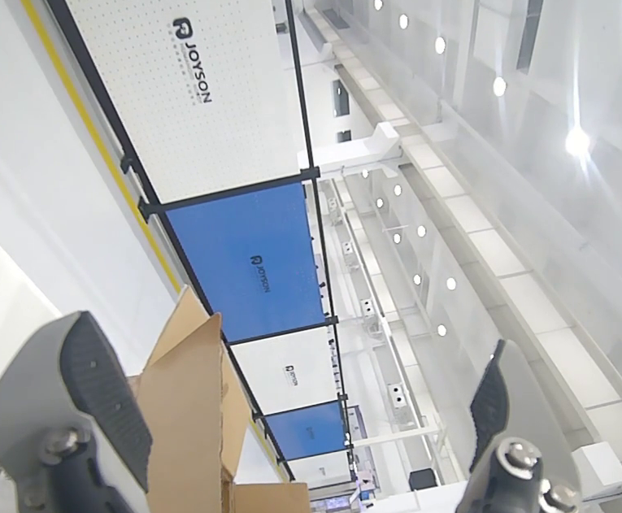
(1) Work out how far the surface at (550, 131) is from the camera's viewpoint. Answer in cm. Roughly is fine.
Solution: Approx. 529 cm
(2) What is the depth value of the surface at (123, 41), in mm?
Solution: Approx. 1972 mm
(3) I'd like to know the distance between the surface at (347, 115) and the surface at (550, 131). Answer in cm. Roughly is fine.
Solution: Approx. 418 cm
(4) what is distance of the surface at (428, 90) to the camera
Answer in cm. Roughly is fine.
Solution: Approx. 769 cm
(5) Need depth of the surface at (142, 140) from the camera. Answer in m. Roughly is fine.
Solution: Approx. 2.25 m
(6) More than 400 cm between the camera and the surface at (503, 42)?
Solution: Yes
